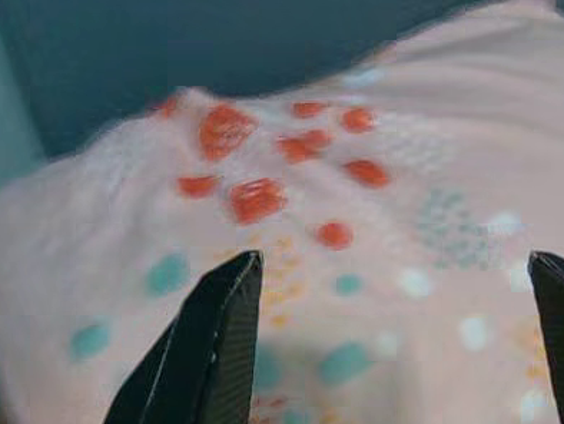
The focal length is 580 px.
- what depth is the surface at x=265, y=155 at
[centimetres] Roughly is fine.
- ~39 cm
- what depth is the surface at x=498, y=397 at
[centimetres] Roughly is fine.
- ~33 cm
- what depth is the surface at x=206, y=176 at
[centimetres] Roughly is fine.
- ~39 cm
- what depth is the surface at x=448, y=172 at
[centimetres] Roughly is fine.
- ~40 cm
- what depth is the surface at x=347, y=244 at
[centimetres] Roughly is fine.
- ~35 cm
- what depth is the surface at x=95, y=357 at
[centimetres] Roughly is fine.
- ~32 cm
